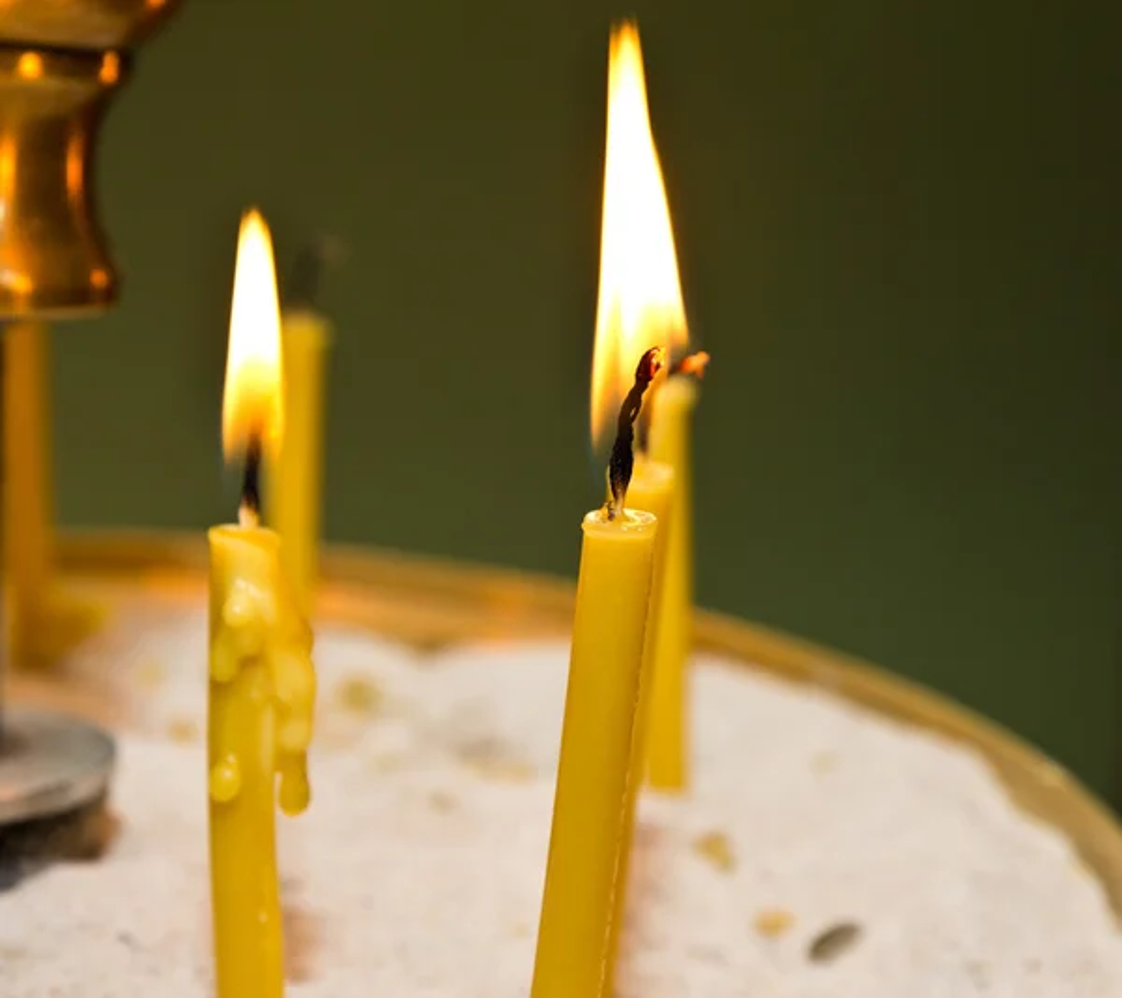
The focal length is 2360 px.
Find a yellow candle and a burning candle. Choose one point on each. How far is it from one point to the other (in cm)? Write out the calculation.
Yellow candle: at (659, 505), depth: about 23.5 cm
Burning candle: at (616, 344), depth: about 23.3 cm
Gap across the image: about 1.6 cm
Depth gap = 23.5 - 23.3 = 0.2 cm
Straight-line distance = sqrt(gap across the image^2 + depth gap^2) = sqrt(1.6^2 + 0.2^2) = 1.6 cm
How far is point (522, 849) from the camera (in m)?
0.296
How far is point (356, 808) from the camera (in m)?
0.309
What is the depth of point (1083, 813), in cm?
30.3
